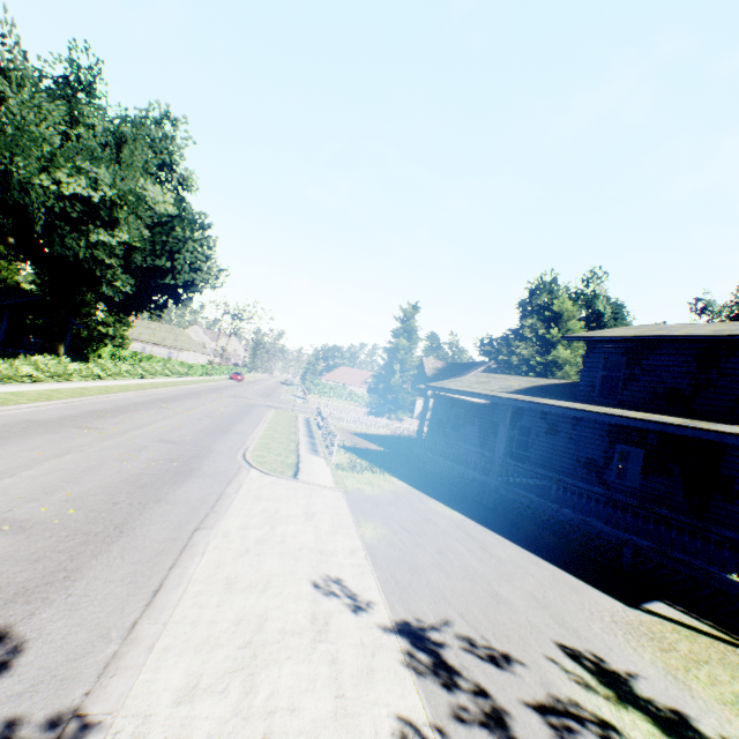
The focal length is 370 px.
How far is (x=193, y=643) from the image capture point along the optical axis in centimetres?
460

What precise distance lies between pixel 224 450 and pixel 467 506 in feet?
31.7

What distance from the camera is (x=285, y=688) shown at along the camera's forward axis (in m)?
4.20

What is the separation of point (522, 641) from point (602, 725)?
1509 millimetres

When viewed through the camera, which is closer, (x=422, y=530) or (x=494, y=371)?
(x=422, y=530)

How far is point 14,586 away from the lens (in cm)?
495

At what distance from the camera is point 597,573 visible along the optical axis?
10.0 m

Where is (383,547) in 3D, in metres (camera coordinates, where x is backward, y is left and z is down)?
(-8.71, -0.34, 4.21)

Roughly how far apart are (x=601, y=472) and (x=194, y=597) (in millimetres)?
16646

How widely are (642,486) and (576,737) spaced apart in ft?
43.7

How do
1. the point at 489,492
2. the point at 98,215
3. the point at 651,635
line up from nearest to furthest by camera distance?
the point at 651,635, the point at 489,492, the point at 98,215

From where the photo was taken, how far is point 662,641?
715cm

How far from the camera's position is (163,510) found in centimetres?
812

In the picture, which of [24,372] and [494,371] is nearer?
[24,372]

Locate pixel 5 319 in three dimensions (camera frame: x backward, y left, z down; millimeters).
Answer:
(-33344, 32875, -4533)

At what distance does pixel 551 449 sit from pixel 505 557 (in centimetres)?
1011

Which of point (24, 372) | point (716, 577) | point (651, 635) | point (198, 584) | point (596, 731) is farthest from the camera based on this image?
point (24, 372)

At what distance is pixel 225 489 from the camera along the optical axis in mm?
10297

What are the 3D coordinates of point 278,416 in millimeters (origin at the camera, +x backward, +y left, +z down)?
(-27969, 6861, 3540)

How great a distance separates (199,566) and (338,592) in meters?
2.43

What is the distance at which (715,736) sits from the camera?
196 inches

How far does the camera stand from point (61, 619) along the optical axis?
4551 mm
